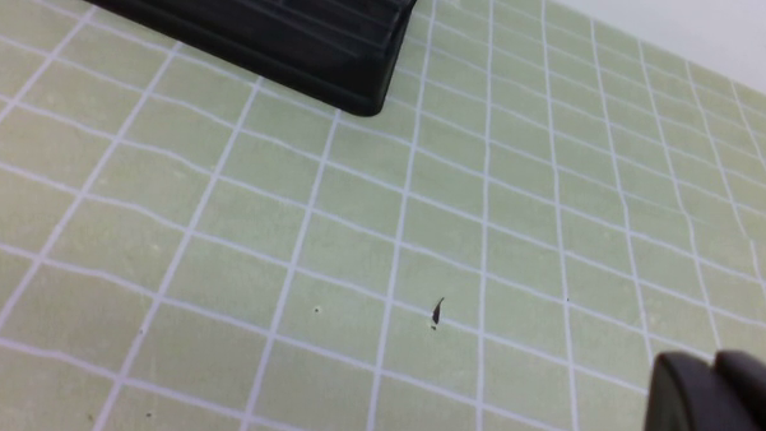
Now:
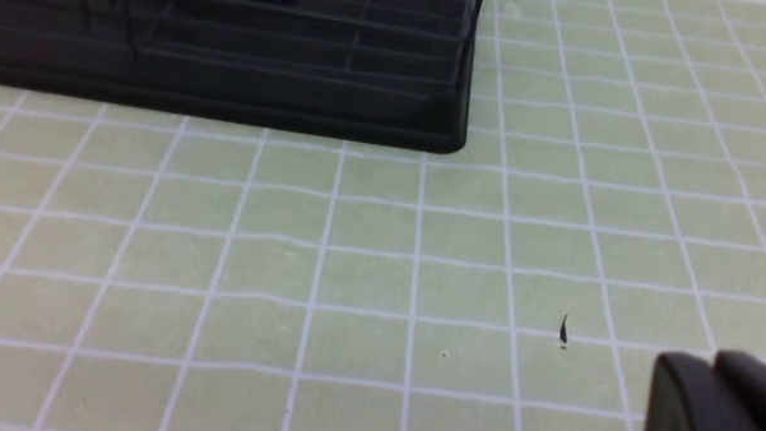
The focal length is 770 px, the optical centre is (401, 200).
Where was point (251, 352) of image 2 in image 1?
[115, 264]
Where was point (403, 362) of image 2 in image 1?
[273, 308]
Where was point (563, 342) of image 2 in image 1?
[435, 323]
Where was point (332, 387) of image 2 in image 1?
[194, 317]
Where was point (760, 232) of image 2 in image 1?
[633, 262]
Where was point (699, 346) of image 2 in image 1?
[560, 353]
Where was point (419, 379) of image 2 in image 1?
[287, 328]
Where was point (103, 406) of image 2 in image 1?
out of view
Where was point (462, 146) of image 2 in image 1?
[377, 112]
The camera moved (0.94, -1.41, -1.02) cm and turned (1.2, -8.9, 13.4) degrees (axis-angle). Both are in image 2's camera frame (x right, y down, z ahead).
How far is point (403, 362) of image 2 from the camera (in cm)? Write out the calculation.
In image 1: (273, 308)
Lens distortion: small
Without the rotation = (273, 308) rotated by (-1.2, 8.9, -13.4) degrees = (423, 336)
Parallax in y = 336 - 362 = -26 px
Pixels from centre = 336 - 200 = 136 px
Depth = (focal length · move down - pixels from centre · move ahead) / parallax = (770 · (-1.41) - 136 · (-1.02)) / (-26) = (-1085.7 - (-138.72)) / (-26) = -946.98 / (-26) = 36.4 cm
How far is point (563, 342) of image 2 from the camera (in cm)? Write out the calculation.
In image 1: (435, 323)
Lens distortion: small
Without the rotation = (435, 323) rotated by (-1.2, 8.9, -13.4) degrees = (586, 317)
Parallax in y = 317 - 342 = -25 px
Pixels from centre = 317 - 200 = 117 px
Depth = (focal length · move down - pixels from centre · move ahead) / parallax = (770 · (-1.41) - 117 · (-1.02)) / (-25) = (-1085.7 - (-119.34)) / (-25) = -966.36 / (-25) = 38.7 cm
